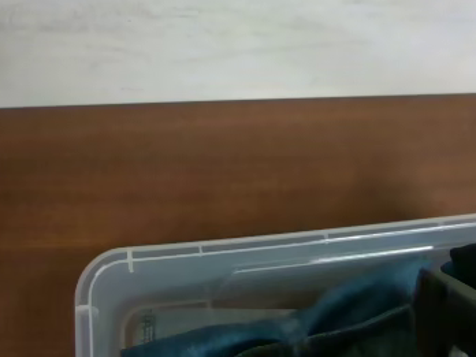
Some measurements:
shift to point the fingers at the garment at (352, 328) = Right: 99 millimetres / down: 161 millimetres
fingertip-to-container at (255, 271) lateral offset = Right: 39 millimetres
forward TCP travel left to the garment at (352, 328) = 129 millimetres
